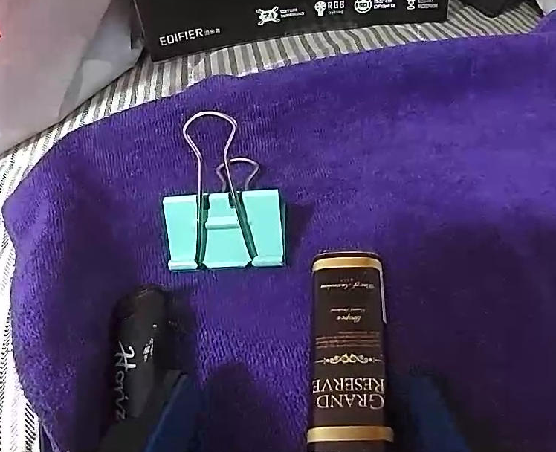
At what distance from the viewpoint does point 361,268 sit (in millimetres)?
142

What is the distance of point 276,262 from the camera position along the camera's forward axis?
0.508 feet

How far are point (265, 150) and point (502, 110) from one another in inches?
4.62

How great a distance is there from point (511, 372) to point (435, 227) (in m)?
0.06

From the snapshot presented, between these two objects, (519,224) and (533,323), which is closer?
(533,323)

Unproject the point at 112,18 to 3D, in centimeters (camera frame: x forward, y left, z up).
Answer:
(25.4, 10.5, 13.1)

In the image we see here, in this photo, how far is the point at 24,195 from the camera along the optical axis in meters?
0.16

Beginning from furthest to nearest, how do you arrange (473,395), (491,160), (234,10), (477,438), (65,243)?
1. (234,10)
2. (491,160)
3. (65,243)
4. (473,395)
5. (477,438)

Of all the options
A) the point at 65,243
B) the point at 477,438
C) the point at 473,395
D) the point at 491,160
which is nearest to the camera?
the point at 477,438

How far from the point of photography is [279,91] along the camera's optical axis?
0.610 feet

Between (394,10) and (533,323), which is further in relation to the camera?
(394,10)

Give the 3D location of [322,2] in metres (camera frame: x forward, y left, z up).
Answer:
(0.272, -0.027, 0.146)

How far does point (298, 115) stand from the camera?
190 mm

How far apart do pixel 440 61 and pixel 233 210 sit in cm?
12.1

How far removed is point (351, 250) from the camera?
0.522ft

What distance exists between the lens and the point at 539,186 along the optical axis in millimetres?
169

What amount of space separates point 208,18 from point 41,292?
21.1cm

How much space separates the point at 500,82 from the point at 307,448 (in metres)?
0.19

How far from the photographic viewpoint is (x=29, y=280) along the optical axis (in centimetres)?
13.1

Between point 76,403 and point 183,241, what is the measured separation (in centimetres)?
6.9

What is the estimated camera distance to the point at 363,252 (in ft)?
0.48

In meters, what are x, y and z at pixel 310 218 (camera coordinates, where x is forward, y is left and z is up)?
(0.171, -0.012, 0.003)
